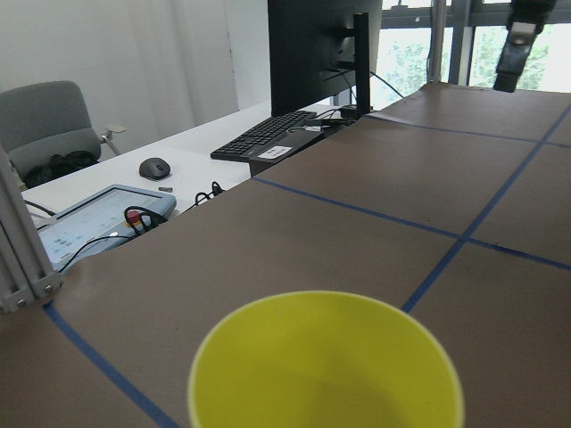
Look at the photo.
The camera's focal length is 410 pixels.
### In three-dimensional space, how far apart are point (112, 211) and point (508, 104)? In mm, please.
953

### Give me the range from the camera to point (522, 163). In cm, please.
72.5

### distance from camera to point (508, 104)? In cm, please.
101.2

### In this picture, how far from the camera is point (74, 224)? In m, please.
0.824

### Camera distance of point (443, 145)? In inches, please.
32.6

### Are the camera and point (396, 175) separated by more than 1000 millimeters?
Nope

